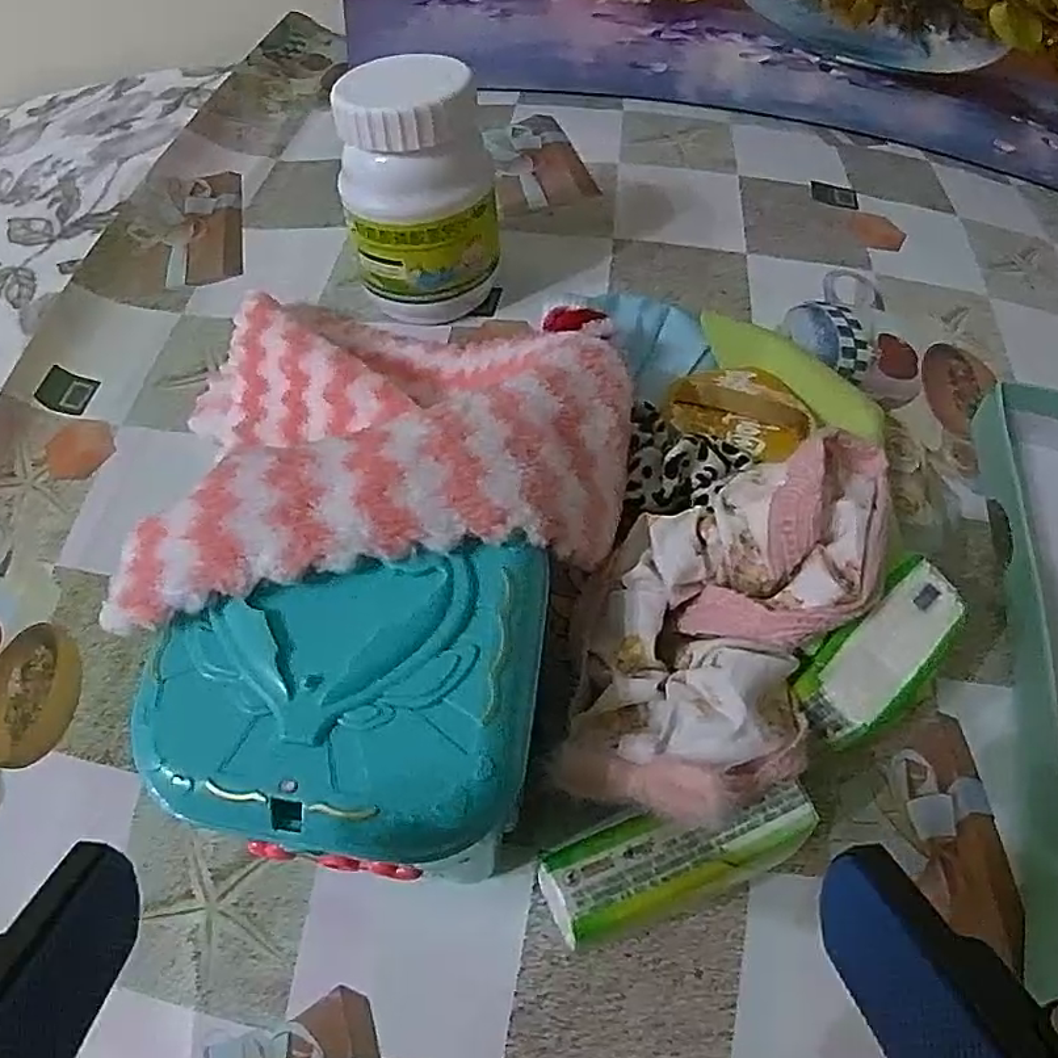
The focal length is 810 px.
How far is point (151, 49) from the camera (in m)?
0.478
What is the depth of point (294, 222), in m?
0.362
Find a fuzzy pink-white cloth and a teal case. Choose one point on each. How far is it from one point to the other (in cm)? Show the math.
Fuzzy pink-white cloth: pixel (359, 437), depth ≈ 17.9 cm
Teal case: pixel (359, 710), depth ≈ 15.2 cm
Gap across the image ≈ 5.9 cm
Depth gap = 17.9 - 15.2 = 2.7 cm
Straight-line distance = sqrt(gap across the image^2 + depth gap^2) = sqrt(5.9^2 + 2.7^2) = 6.5 cm
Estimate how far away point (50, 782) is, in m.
0.235
